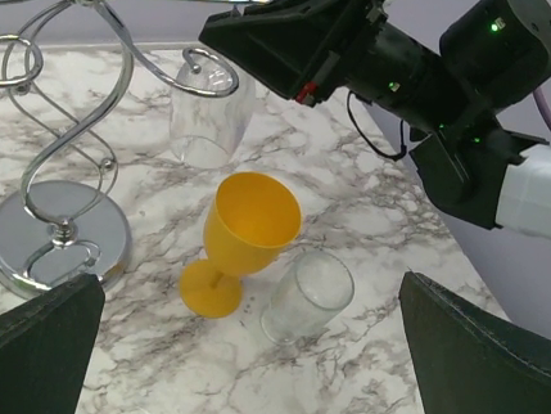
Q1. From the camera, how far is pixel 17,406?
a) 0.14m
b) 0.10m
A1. b) 0.10m

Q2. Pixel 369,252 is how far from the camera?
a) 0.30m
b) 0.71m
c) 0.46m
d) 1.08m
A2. b) 0.71m

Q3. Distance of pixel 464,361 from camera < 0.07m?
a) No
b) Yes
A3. a) No

